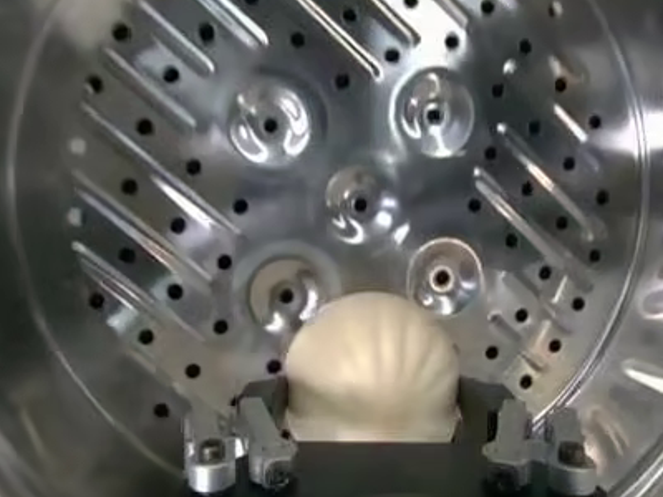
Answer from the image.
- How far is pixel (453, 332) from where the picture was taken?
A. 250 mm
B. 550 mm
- A
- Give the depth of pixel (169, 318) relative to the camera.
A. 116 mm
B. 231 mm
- B
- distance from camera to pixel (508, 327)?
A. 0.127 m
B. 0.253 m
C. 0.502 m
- B
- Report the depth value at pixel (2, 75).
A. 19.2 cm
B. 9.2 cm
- A
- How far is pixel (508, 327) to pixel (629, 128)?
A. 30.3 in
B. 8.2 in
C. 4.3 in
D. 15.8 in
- C
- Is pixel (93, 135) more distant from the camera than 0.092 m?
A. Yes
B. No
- A
